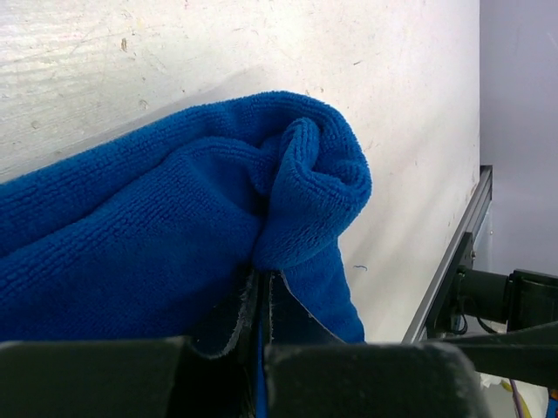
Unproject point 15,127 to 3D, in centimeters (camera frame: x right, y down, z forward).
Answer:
(-7.1, -2.2, 8.8)

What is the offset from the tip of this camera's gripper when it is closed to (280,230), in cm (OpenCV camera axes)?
(0.7, -1.8, -3.0)

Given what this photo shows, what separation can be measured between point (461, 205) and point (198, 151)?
48.7cm

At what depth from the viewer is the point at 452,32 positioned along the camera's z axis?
0.384 m

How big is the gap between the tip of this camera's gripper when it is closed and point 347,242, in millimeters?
101

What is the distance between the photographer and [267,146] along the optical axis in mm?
124

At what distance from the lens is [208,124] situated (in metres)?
0.118

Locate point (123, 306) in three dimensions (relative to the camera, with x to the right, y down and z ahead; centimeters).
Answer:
(-4.8, 2.8, 10.0)

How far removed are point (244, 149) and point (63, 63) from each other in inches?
2.27

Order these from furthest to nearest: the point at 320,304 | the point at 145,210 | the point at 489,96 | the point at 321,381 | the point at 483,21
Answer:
the point at 489,96 → the point at 483,21 → the point at 320,304 → the point at 145,210 → the point at 321,381

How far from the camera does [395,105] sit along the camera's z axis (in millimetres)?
278

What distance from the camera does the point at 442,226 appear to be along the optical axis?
0.428m

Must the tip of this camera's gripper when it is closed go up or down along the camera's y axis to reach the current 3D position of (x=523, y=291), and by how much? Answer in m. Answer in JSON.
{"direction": "down", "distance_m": 0.068}

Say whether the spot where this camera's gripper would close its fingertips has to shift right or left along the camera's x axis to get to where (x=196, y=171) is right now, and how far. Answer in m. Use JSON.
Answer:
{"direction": "left", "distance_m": 0.021}

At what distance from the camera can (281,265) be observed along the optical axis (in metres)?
0.124

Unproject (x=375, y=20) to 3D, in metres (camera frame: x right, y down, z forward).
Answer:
(0.064, -0.135, 0.238)

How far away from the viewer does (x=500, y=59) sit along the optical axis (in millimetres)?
543

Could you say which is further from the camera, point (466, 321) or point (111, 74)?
point (466, 321)

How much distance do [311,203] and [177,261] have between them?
48mm

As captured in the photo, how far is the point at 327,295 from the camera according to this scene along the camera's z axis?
162 millimetres

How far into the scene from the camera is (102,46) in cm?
10.3

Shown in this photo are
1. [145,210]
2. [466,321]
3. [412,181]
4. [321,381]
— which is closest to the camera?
[321,381]

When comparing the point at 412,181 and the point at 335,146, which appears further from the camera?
the point at 412,181

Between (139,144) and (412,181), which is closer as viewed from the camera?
(139,144)

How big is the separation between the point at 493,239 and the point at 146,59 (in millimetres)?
780

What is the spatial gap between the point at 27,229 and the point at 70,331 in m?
0.029

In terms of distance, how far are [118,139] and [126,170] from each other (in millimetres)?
10
